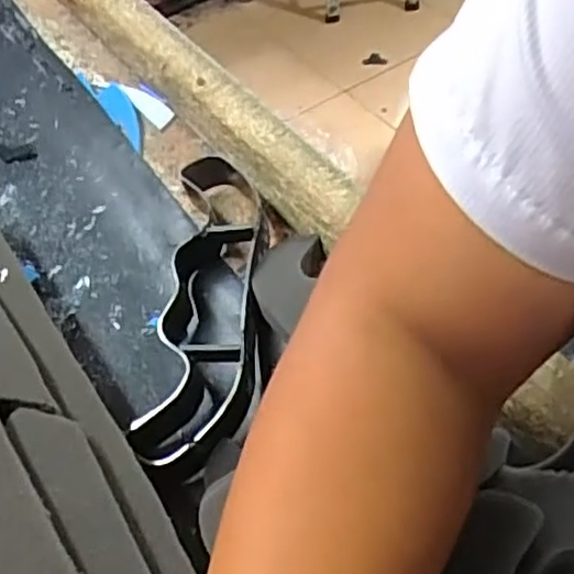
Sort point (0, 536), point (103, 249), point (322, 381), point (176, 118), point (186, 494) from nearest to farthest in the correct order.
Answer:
point (322, 381) < point (0, 536) < point (186, 494) < point (103, 249) < point (176, 118)

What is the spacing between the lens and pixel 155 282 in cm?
51.5

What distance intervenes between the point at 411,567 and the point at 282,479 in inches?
2.09

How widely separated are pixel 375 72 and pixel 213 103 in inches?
72.13

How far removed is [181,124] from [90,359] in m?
0.211

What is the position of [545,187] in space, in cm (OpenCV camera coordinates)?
(7.6, -2.9, 22.2)

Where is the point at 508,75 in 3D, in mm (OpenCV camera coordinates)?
(65, -63, 223)

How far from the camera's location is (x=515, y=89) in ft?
0.726

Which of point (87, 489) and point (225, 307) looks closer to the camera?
point (87, 489)

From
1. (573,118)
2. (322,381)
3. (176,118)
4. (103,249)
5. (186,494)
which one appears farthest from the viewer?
(176,118)

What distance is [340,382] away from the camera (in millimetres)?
262

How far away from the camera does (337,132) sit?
2034 millimetres

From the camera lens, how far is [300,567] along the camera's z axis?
0.800 ft

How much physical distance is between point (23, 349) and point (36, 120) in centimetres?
28.5

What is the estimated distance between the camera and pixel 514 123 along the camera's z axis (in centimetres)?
22.0

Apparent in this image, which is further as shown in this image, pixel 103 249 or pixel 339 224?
pixel 103 249

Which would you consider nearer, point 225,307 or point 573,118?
point 573,118

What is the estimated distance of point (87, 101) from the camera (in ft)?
2.015

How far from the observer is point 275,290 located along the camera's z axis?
43.5cm

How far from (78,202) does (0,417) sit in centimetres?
23.5

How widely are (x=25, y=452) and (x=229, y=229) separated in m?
0.197

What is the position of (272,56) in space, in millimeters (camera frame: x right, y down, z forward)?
(-47, -721, 2321)

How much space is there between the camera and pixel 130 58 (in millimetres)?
631
